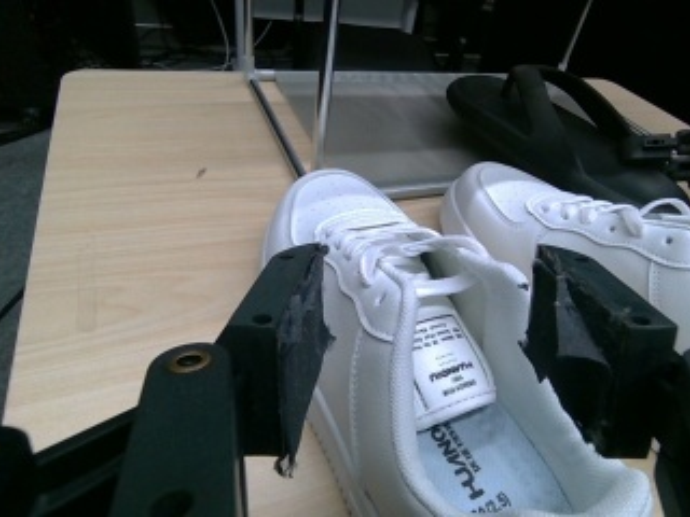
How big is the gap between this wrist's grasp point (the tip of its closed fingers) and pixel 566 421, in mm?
106

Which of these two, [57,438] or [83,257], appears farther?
[83,257]

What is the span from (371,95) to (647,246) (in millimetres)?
402

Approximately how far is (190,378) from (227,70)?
7.424ft

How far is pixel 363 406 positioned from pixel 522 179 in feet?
0.78

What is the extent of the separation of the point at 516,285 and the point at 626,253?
9.9cm

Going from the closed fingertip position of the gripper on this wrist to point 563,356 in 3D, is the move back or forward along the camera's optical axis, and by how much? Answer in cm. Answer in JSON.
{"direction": "back", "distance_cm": 3.1}

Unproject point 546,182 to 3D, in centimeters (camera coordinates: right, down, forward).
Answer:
(16.7, -6.4, 37.3)

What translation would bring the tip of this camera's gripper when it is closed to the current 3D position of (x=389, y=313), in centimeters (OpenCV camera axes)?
(-0.3, 1.3, 6.0)

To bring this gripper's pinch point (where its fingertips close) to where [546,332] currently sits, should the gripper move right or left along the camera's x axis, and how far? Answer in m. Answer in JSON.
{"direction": "right", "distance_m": 0.022}

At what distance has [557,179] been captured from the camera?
1.187 feet

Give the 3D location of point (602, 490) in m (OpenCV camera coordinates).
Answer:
(0.095, 0.085, 0.163)

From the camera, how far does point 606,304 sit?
0.07 metres

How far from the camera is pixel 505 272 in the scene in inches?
7.28

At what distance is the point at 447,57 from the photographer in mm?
1274

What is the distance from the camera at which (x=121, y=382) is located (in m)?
0.25

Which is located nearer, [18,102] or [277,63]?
[18,102]

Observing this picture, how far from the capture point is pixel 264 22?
209.9 centimetres

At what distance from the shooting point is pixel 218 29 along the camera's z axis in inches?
86.45

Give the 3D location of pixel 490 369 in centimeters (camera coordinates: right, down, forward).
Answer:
(6.8, 5.2, 21.3)

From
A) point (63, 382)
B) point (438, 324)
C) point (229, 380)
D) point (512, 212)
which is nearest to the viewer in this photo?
point (229, 380)

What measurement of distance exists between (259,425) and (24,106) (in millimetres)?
1860

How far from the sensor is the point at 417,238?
241 mm

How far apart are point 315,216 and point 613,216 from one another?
0.17 metres

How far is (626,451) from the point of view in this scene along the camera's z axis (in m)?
0.07

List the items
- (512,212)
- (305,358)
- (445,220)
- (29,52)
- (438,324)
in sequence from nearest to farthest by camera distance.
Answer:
(305,358), (438,324), (512,212), (445,220), (29,52)

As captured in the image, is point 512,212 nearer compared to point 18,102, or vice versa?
point 512,212
